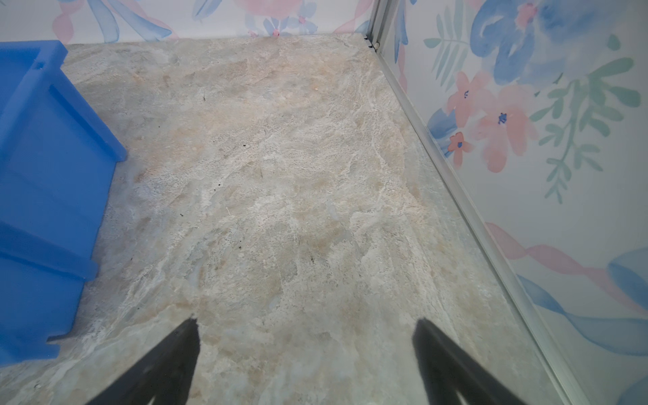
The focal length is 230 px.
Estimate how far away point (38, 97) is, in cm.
17.8
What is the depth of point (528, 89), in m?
0.256
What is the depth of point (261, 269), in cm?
23.5
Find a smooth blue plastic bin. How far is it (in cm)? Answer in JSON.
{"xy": [61, 151], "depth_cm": 20.3}
